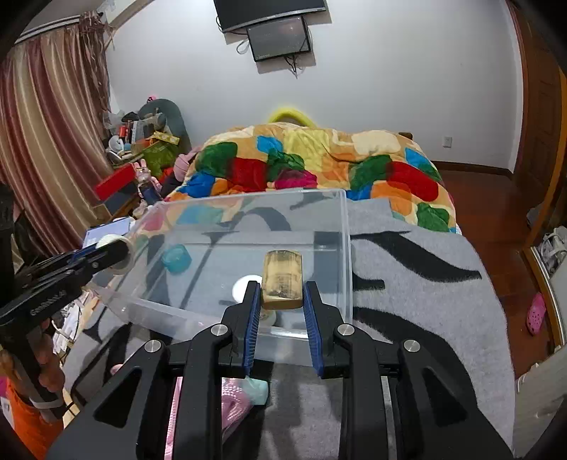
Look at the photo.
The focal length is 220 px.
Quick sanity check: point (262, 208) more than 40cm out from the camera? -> no
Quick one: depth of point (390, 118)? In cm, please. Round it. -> ~132cm
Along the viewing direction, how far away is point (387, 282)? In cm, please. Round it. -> ~20cm
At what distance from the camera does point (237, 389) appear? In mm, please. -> ~120mm
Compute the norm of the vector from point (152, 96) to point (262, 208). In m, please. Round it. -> ~2.02m
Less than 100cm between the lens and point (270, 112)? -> no
